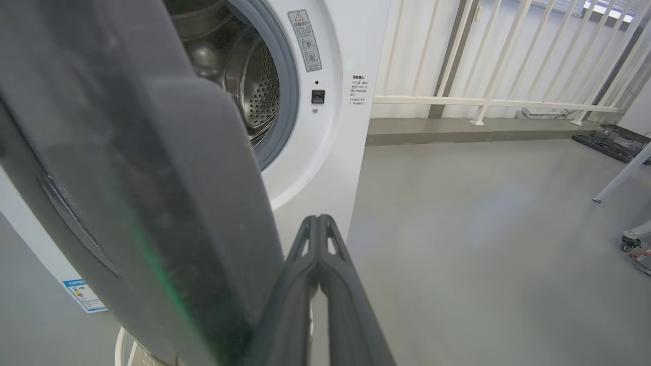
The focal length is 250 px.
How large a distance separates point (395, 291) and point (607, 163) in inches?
70.19

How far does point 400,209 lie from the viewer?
0.910 metres

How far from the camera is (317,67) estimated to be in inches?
14.72

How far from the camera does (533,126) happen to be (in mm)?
1662

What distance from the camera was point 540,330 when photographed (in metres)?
0.561

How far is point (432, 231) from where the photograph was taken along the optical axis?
826mm

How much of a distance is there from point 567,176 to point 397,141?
871 mm

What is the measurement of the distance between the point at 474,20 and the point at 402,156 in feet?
2.753

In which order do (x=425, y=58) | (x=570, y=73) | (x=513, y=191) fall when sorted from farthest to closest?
1. (x=570, y=73)
2. (x=425, y=58)
3. (x=513, y=191)

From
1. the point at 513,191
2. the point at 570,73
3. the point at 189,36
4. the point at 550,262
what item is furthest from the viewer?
the point at 570,73

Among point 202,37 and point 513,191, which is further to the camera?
point 513,191

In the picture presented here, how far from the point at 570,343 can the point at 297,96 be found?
792 millimetres

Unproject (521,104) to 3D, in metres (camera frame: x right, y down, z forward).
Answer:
(1.267, -0.473, 1.597)

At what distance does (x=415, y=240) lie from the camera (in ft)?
2.564

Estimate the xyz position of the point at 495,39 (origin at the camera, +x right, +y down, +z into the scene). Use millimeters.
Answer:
(929, -760, 1346)

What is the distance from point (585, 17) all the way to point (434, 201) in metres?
1.571

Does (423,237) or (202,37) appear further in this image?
(423,237)

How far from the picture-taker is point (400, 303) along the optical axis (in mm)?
597

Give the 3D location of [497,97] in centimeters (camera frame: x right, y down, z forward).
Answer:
(108.0, -50.3, 155.9)

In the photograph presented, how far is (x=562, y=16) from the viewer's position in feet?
4.460

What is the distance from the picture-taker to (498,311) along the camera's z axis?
597mm

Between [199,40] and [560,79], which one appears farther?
[560,79]

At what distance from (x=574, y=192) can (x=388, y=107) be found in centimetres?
101.4
